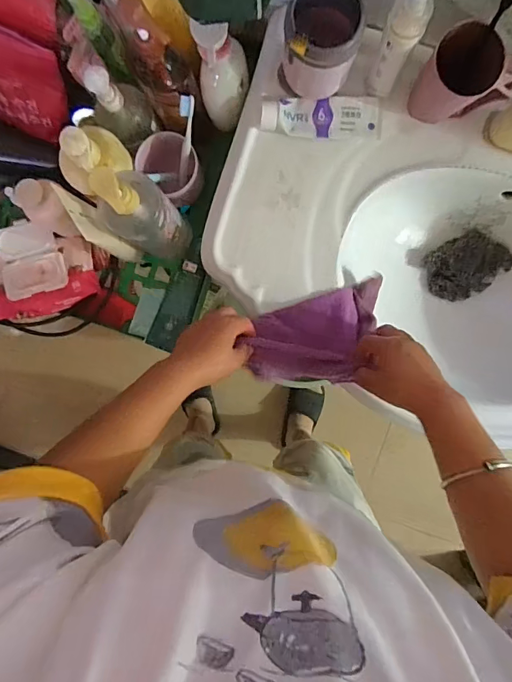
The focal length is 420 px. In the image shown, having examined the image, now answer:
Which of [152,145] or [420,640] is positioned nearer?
[420,640]

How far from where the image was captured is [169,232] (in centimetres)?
57.2

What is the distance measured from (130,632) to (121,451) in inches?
8.03

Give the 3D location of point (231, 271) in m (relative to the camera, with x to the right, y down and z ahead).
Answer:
(-0.034, -0.096, 0.585)

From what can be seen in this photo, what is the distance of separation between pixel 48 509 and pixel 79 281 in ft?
1.393

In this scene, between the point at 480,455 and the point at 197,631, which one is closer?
the point at 197,631

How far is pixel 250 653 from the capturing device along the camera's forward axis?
0.725 ft

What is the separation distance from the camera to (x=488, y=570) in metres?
0.385

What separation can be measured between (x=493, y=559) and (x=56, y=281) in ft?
2.191

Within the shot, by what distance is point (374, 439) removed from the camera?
1.332 meters

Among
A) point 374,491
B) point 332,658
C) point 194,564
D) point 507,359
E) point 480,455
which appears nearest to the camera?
point 332,658

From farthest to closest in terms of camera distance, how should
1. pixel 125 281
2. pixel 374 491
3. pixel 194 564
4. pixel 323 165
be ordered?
pixel 374 491 → pixel 125 281 → pixel 323 165 → pixel 194 564

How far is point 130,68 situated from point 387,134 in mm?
345

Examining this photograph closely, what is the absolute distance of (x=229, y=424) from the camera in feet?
4.667

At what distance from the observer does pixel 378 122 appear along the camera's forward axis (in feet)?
1.903

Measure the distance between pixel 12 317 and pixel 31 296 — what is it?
0.047m

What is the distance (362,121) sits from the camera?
0.574 metres

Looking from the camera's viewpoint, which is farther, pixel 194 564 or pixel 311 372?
pixel 311 372

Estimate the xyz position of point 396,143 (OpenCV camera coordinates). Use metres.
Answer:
(0.194, -0.274, 0.588)

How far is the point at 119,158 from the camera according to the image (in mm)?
570

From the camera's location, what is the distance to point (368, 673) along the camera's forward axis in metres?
0.214

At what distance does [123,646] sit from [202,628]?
0.134 feet

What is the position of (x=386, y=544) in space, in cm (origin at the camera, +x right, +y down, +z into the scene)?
(10.0, 15.6, 32.5)
